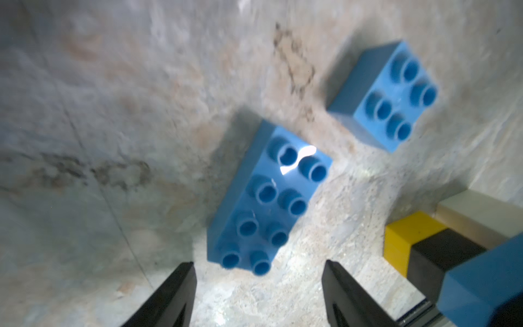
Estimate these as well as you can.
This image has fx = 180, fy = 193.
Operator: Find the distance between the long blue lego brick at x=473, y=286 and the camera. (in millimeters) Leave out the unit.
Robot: 91
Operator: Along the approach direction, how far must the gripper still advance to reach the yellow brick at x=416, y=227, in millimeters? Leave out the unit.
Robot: 32
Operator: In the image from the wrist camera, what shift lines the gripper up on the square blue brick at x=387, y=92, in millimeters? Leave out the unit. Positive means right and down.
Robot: (+54, -79)
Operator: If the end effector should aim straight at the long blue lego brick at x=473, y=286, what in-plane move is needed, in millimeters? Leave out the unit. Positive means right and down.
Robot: (+108, +3)
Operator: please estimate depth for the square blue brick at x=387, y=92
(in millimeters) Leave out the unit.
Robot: 76
